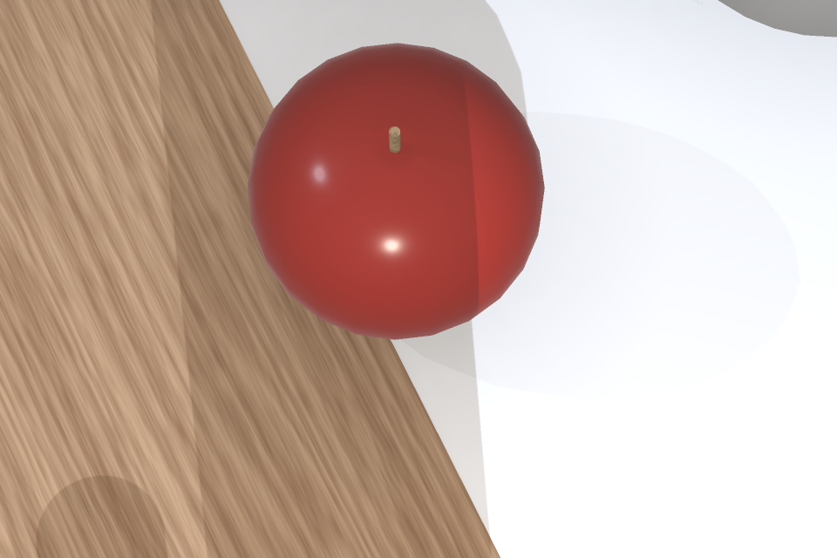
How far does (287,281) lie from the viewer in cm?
57.1

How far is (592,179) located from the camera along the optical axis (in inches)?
24.28

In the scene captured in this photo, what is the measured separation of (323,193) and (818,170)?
0.443 feet

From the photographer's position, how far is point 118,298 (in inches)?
23.93

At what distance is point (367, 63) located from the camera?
565mm

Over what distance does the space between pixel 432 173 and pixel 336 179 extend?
0.02m

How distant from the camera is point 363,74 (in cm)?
56.2

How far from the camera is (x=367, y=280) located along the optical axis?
1.823 ft

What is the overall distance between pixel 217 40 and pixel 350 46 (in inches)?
1.31

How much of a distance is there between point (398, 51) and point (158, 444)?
0.364 feet

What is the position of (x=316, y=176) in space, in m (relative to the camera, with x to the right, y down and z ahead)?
(-0.023, -0.023, 0.554)

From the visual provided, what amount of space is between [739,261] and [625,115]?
4.6 centimetres

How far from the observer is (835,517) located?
593mm

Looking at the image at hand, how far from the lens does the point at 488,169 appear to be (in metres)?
0.56

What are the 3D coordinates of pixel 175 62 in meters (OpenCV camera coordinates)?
(-0.060, -0.054, 0.625)

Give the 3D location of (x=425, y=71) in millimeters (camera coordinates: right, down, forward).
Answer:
(2, -46, 563)

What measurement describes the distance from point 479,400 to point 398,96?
3.33 inches

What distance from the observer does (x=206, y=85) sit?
623 millimetres
